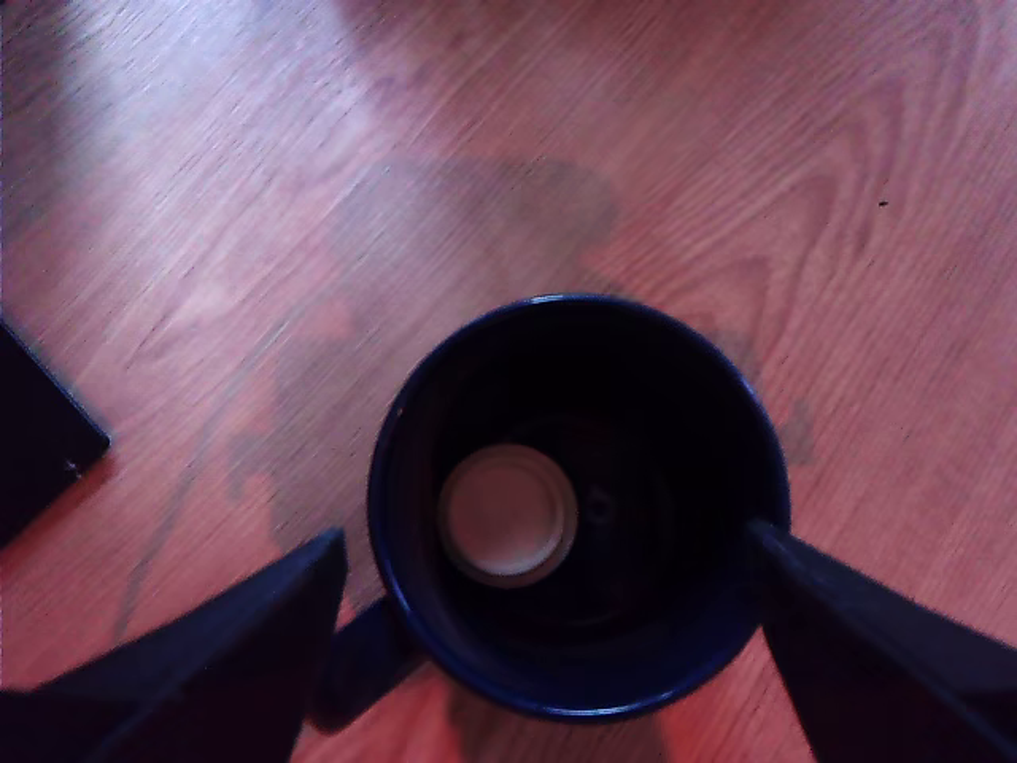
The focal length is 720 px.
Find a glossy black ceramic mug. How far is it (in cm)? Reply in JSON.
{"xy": [661, 437], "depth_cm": 20.1}
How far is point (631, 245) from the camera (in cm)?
25.1
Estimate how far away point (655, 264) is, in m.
0.248
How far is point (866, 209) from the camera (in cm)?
24.9
